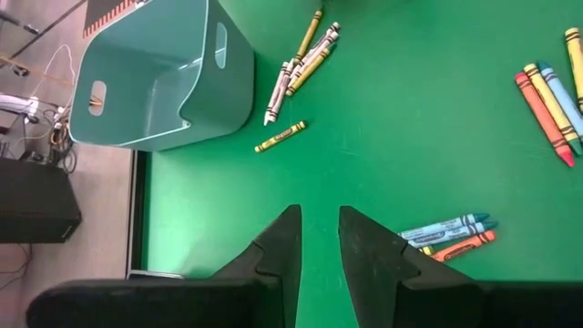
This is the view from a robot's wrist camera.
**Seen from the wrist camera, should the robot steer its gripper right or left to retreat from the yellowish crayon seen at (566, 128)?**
Left.

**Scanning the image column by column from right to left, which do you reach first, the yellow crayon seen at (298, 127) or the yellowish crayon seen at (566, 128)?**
The yellowish crayon.

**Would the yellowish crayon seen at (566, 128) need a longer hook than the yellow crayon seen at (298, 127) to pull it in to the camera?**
No.

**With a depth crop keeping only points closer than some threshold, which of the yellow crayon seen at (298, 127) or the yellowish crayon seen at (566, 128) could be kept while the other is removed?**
The yellowish crayon.

